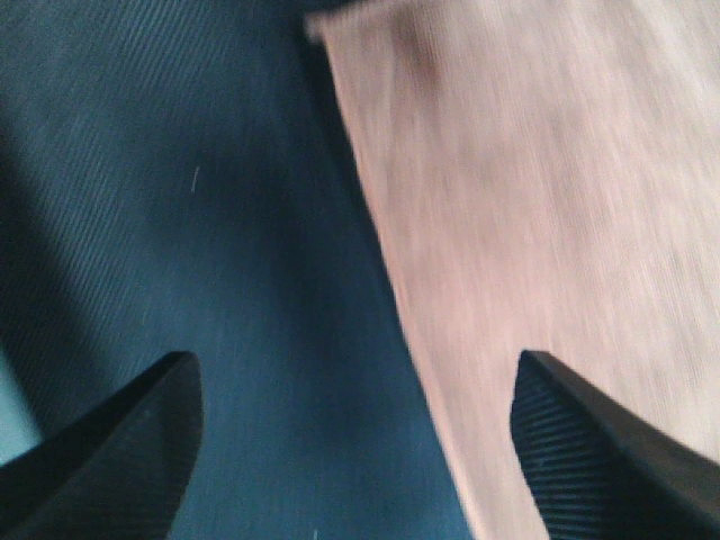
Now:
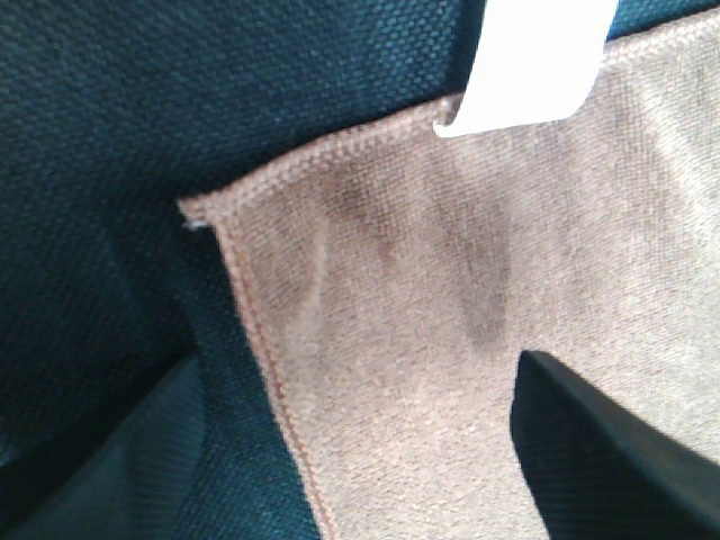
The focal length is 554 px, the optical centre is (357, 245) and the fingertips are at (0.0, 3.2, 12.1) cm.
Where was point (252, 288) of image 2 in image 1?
[347, 95]
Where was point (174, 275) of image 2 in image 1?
[301, 79]
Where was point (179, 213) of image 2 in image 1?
[303, 25]
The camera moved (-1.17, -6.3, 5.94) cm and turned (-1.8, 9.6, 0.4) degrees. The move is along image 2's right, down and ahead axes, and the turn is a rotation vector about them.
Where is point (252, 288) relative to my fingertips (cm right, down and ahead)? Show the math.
In image 1: (347, 95)
Lens distortion: small
Without the rotation = (347, 95) rotated by (1.8, -9.6, -0.4) degrees = (251, 74)
Shift in y = 74 − 288 = -214 px
Pixels from centre = 74 − 245 = -171 px
Depth = (focal length × move down − pixels from centre × move ahead) ÷ shift = (554 × (-6.3) − (-171) × 5.94) ÷ (-214) = (-3490.2 − (-1015.74)) ÷ (-214) = -2474.46 ÷ (-214) = 11.6 cm
Right of the camera = (x − centre x) × depth ÷ focal length = (252 − 357) × 11.6 ÷ 554 = -2.2 cm
Down from the camera = (y − centre y) × depth ÷ focal length = (288 − 245) × 11.6 ÷ 554 = 0.9 cm
From the fingertips = (right, down, depth) − fingertips = (-2.2, 0.9, 11.6) − (0.0, 3.2, 12.1) = (-2.2, -2.3, -0.5) cm
Would closing now pinch that exact spot? no
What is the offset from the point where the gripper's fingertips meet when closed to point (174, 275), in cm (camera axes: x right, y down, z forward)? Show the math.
In image 1: (301, 79)
Lens distortion: small
Without the rotation = (301, 79) rotated by (1.8, -9.6, -0.4) degrees = (202, 55)
Shift in y = 55 − 275 = -220 px
Pixels from centre = 55 − 245 = -190 px
Depth = (focal length × move down − pixels from centre × move ahead) ÷ shift = (554 × (-6.3) − (-190) × 5.94) ÷ (-220) = (-3490.2 − (-1128.6)) ÷ (-220) = -2361.6 ÷ (-220) = 10.7 cm
Right of the camera = (x − centre x) × depth ÷ focal length = (174 − 357) × 10.7 ÷ 554 = -3.5 cm
Down from the camera = (y − centre y) × depth ÷ focal length = (275 − 245) × 10.7 ÷ 554 = 0.6 cm
From the fingertips = (right, down, depth) − fingertips = (-3.5, 0.6, 10.7) − (0.0, 3.2, 12.1) = (-3.5, -2.6, -1.4) cm
Would closing now pinch that exact spot? no
